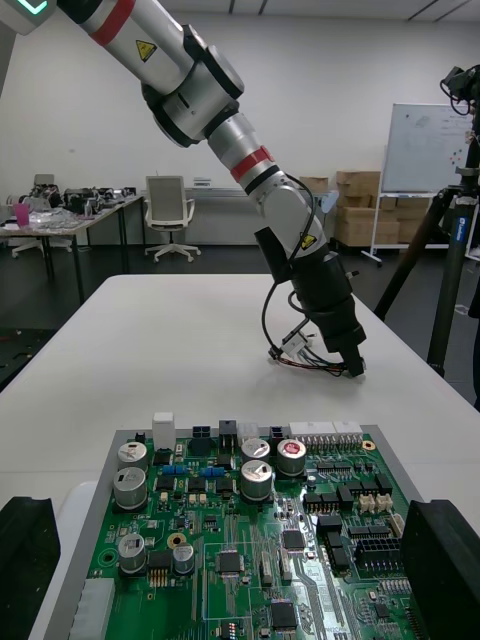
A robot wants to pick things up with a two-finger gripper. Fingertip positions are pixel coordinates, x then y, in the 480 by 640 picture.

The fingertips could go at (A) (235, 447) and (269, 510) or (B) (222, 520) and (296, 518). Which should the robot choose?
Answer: A

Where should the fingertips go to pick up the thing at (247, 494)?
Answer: [[238, 445], [279, 508]]

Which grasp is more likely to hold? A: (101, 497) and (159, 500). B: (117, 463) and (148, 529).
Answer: A

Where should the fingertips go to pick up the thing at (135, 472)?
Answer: [[94, 503], [166, 486]]

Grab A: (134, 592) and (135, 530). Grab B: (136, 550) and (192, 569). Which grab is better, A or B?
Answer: A

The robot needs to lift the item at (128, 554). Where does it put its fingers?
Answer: [[71, 564], [240, 556]]

